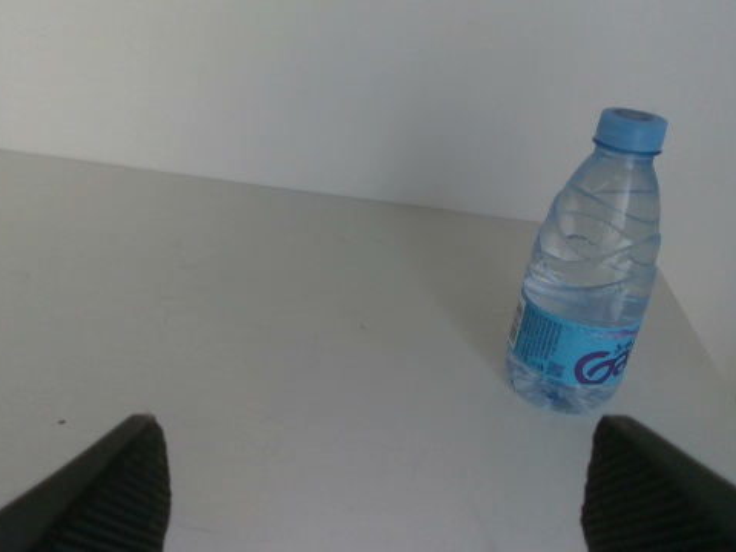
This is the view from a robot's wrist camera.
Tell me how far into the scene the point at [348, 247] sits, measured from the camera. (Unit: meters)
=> ~0.557 metres
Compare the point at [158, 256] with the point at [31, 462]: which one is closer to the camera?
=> The point at [31, 462]
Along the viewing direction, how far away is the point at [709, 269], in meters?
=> ~0.649 metres
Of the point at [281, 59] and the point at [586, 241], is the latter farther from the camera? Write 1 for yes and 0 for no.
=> 0
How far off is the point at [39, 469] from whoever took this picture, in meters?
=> ~0.308 metres
